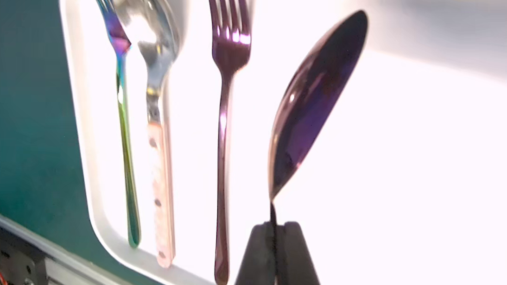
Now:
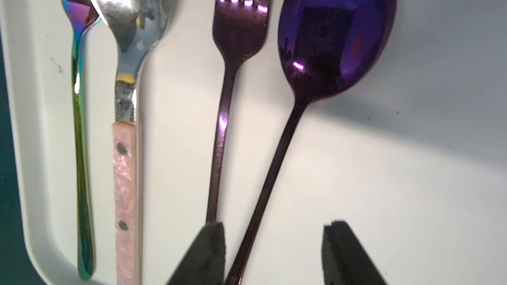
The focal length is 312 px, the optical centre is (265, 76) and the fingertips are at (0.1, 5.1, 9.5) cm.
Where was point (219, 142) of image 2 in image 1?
[221, 136]
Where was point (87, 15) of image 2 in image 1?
[126, 47]
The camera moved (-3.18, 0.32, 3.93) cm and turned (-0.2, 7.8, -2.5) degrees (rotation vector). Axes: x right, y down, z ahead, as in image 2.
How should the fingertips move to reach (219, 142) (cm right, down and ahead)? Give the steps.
In image 1: (221, 136)
Lens distortion: small
With the camera's turn undone = (221, 136) rotated by (0.2, -7.8, 2.5) degrees = (174, 134)
Shift in x = 174 - 219 = -45 px
Pixels from centre = 174 - 265 = -91 px
Depth = (focal length * move right - pixels from centre * move ahead) / shift = (312 * (-3.18) - (-91) * 3.93) / (-45) = (-992.16 - (-357.63)) / (-45) = -634.53 / (-45) = 14.1 cm
Right of the camera: about -2.1 cm
Down from the camera: about 2.7 cm
From the fingertips = (right, down, depth) - fingertips = (-2.1, 2.7, 14.1) - (0.1, 5.1, 9.5) = (-2.2, -2.4, 4.6) cm
Would closing now pinch that exact spot? no
